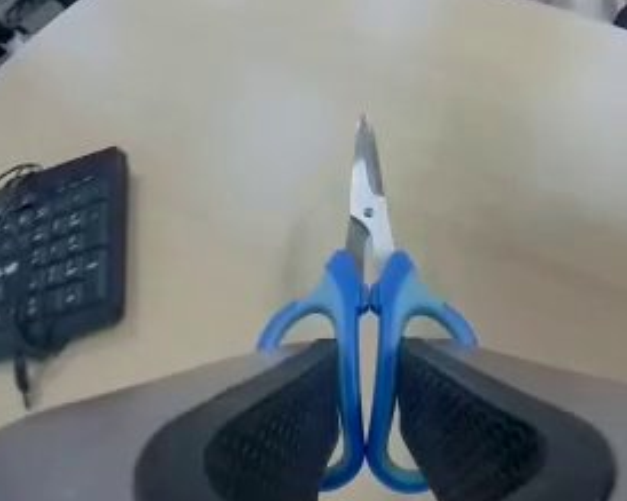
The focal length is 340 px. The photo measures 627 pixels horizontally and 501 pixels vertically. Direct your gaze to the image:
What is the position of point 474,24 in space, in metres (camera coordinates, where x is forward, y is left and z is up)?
(0.269, -0.157, 0.220)

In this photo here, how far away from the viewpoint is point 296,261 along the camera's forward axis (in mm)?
211

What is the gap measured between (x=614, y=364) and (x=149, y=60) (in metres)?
0.479

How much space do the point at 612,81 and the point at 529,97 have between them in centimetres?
9.6

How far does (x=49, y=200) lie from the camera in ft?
0.786

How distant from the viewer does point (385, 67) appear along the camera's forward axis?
26.3 centimetres

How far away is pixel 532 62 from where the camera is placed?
0.237 meters

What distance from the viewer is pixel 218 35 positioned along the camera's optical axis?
1.078 feet

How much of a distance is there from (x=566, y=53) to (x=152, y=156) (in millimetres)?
384

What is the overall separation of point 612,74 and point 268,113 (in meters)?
0.316

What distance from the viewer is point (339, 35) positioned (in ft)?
0.958

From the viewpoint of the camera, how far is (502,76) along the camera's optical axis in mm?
237

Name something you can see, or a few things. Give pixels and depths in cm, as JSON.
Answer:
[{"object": "scissors", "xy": [367, 298], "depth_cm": 12.1}]

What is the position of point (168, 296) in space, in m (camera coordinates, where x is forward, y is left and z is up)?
(0.218, 0.091, -0.031)

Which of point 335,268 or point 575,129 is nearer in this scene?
point 335,268

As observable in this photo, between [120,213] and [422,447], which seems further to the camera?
[120,213]

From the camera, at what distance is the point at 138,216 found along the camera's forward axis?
247 mm

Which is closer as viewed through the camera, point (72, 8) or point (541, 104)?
point (541, 104)
